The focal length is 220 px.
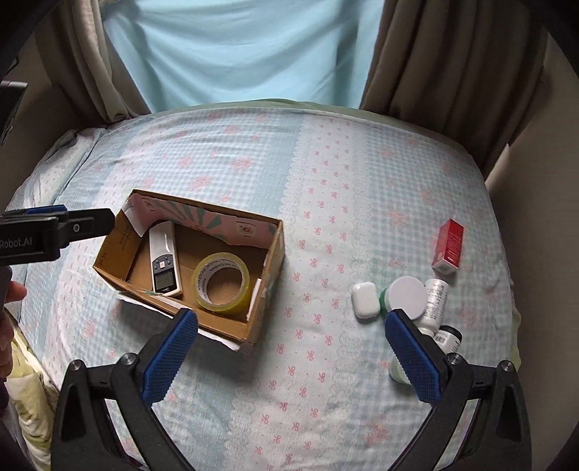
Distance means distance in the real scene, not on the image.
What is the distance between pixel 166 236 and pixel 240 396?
12.75 inches

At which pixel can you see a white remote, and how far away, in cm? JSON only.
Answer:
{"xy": [164, 259], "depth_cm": 37.3}

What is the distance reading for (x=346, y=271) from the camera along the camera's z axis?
37.4cm

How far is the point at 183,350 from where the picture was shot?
0.09 metres

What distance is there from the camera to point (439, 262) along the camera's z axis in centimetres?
34.6

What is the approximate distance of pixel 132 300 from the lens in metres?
0.26

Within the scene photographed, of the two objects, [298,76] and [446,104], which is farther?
[298,76]

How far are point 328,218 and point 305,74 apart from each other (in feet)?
2.34

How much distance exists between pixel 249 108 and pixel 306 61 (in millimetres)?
354

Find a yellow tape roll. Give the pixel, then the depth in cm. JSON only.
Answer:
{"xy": [220, 282], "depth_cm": 37.2}

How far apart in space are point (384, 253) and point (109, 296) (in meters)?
0.57

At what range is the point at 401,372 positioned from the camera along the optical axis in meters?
0.26

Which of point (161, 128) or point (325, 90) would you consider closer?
point (161, 128)

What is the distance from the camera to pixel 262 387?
11.59 inches

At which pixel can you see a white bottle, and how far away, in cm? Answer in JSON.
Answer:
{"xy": [436, 302], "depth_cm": 29.6}

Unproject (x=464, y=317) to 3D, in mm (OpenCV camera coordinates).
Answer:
(337, 135, 314)

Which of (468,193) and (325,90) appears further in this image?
(325,90)

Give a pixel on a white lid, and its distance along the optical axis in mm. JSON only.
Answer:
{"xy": [405, 295], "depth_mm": 299}

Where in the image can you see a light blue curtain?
(235,54)

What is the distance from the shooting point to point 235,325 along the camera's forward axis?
0.963ft

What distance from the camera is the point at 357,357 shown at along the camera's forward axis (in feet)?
1.02

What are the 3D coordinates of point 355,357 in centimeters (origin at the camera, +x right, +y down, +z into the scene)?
(10.5, 17.4, 31.2)

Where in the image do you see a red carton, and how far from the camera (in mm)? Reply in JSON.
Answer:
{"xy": [448, 249], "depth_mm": 341}
